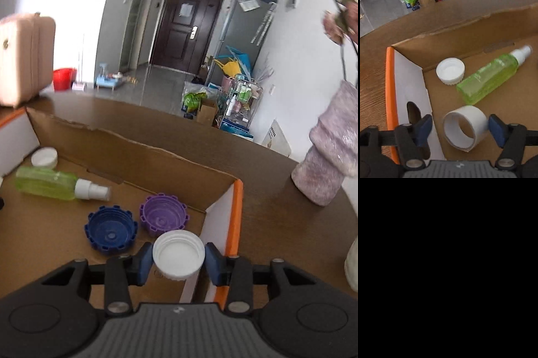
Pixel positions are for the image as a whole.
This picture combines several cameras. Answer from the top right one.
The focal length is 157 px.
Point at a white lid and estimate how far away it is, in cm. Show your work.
Pixel: (450, 70)
Opposite edges: (438, 77), (464, 64)
Apparent size = √((464 - 438)² + (77 - 64)²) = 29 px
Real size ≈ 4.0 cm
Distance from the camera = focal length · real size / apparent size = 157 · 4.0 / 29 = 21.7 cm
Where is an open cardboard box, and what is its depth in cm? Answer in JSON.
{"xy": [462, 31], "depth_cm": 21.1}
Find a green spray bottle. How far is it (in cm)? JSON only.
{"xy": [489, 75], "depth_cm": 18.8}
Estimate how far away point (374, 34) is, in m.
0.356
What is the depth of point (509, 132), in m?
0.096
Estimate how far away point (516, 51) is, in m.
0.210
